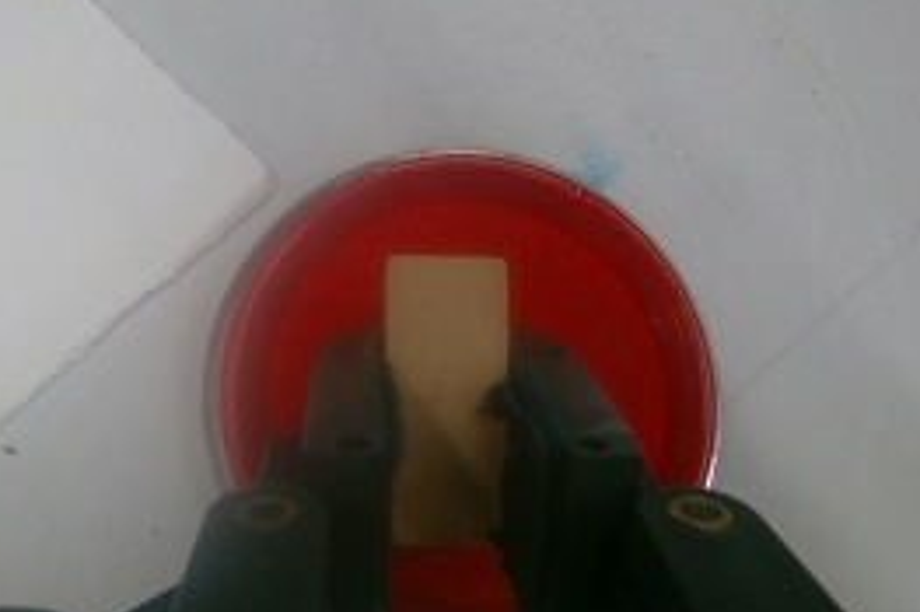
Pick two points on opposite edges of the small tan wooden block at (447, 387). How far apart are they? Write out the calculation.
Physical size ≈ 3.5 cm
Edge pixels: (447, 257), (447, 543)
Size in the image = 543 − 257 = 286 px
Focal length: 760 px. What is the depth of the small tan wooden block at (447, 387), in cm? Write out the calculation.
Depth = focal length × physical size ÷ size in the image = 760 × 3.5 ÷ 286 = 9.3 cm
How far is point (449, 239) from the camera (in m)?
0.12
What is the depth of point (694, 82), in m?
0.14
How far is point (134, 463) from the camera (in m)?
0.12
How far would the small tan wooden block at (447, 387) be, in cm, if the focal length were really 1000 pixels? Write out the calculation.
Depth = focal length × physical size ÷ size in the image = 1000 × 3.5 ÷ 286 = 12.2 cm
